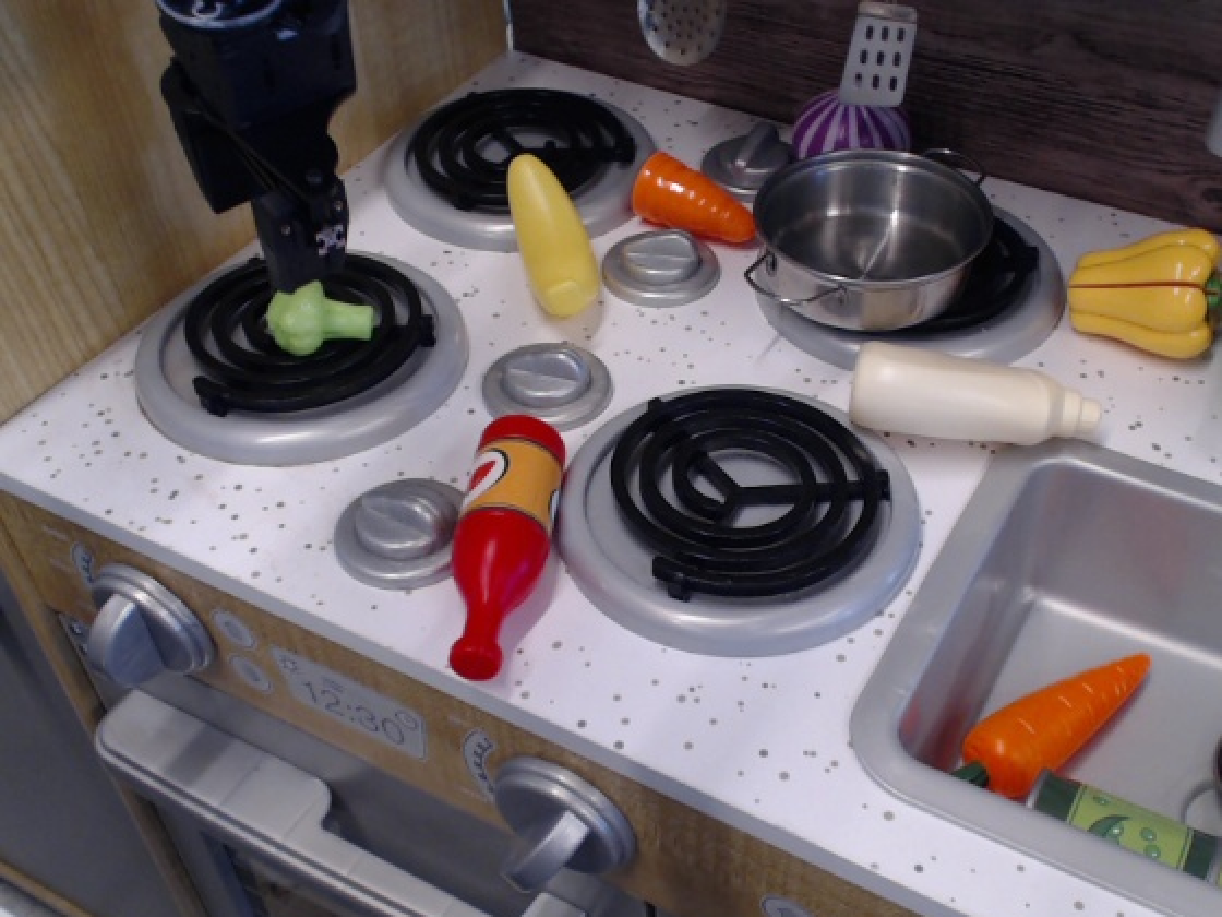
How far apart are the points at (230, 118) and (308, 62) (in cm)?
3.2
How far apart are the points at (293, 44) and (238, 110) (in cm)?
2.8
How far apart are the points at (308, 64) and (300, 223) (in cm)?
5.1
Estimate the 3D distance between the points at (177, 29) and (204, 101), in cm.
3.8
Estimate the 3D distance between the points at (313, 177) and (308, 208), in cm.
1.9
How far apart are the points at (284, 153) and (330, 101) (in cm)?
2.9
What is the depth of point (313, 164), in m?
0.431
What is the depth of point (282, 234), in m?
0.446
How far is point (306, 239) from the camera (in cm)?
45.1
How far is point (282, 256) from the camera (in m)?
0.455
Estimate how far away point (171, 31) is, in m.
0.456
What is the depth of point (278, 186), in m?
0.443
